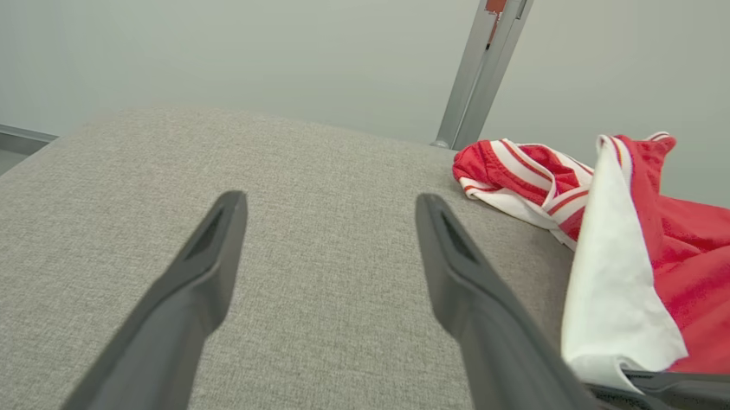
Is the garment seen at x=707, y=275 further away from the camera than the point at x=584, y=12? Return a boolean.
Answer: false
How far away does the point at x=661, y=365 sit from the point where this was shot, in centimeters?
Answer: 22.0 cm.
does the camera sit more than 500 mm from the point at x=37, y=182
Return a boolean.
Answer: false
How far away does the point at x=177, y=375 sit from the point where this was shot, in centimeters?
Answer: Roughly 6.7 cm.
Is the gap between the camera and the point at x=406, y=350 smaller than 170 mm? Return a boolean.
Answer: false
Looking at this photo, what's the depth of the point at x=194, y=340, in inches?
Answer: Roughly 2.9 in.
